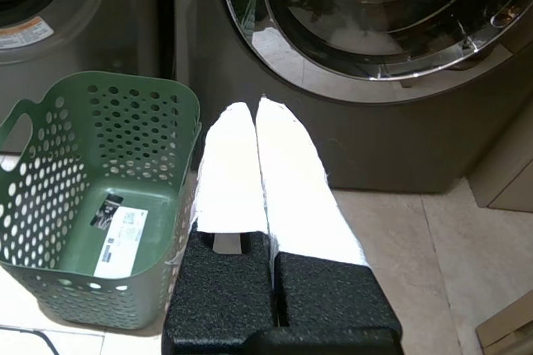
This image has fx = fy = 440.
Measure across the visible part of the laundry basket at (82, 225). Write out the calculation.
Real span ≈ 44.2 cm
Endpoints: (70, 321), (102, 72)
Span in the image = √((102 − 70)² + (321 − 72)²) = 251 px
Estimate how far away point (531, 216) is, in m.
1.03
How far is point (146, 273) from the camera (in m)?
0.60
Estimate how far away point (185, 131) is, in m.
0.86
